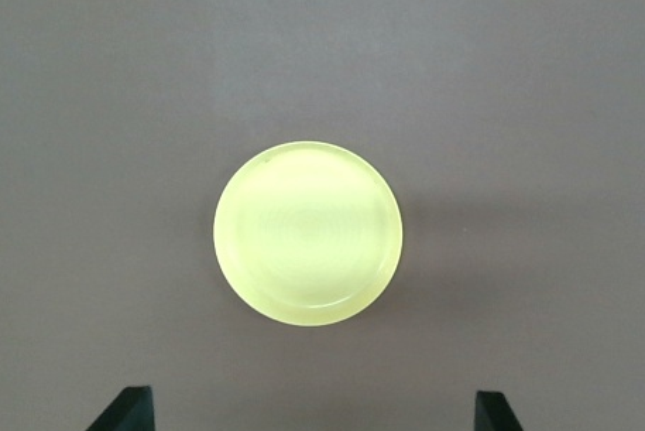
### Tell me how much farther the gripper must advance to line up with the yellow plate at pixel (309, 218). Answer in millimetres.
388 mm

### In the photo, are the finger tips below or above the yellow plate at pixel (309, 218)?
below

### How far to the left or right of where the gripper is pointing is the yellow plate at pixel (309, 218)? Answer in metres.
0.031 m to the left

